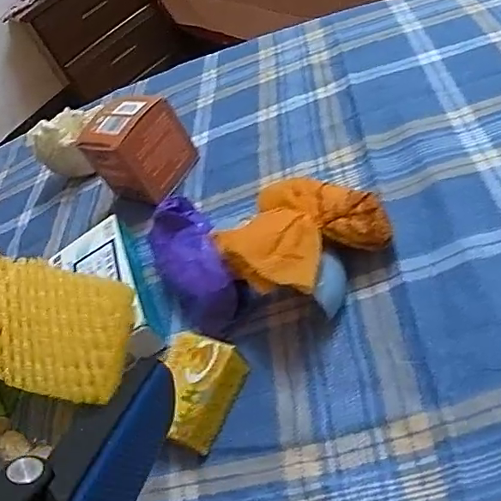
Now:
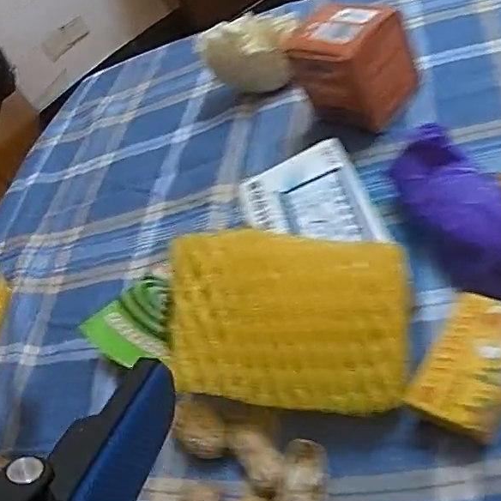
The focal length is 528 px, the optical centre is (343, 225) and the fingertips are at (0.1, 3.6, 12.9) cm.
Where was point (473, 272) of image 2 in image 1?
[196, 316]
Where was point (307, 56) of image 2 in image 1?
[91, 147]
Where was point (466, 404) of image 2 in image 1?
[175, 420]
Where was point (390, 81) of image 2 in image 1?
[161, 161]
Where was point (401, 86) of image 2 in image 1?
[174, 163]
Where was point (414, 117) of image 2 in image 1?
[186, 188]
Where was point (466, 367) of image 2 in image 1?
[178, 390]
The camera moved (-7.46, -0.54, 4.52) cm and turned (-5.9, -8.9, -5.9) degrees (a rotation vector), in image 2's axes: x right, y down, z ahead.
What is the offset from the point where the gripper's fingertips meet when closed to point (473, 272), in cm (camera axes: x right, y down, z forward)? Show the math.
Same point in image 1: (196, 316)
Lens distortion: small
Without the rotation = (196, 316) rotated by (5.9, 8.9, 5.9) degrees = (277, 248)
Disparity in x = 277 − 473 = -196 px
Pixels from centre = 277 − 343 = -66 px
Depth = (focal length × move right − pixels from centre × move ahead) / disparity = (528 × (-7.46) − (-66) × 4.52) / (-196) = (-3938.88 − (-298.32)) / (-196) = -3640.56 / (-196) = 18.6 cm
Right of the camera = (x − centre x) × depth / focal length = (473 − 343) × 18.6 / 528 = 4.6 cm
Down from the camera = (y − centre y) × depth / focal length = (272 − 225) × 18.6 / 528 = 1.7 cm
From the fingertips = (right, down, depth) − fingertips = (4.6, 1.7, 18.6) − (0.1, 3.6, 12.9) = (4.5, -1.9, 5.7) cm
Between the fingers? no
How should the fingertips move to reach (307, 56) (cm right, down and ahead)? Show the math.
Same point in image 1: (91, 147)
Lens distortion: too large to triangulate
Depth ≈ 23.6 cm
Right of the camera ≈ -1.7 cm
Down from the camera ≈ -7.9 cm
From the fingertips = (right, down, depth) − fingertips = (-1.7, -7.9, 23.6) − (0.1, 3.6, 12.9) = (-1.8, -11.5, 10.7) cm
Between the fingers? no
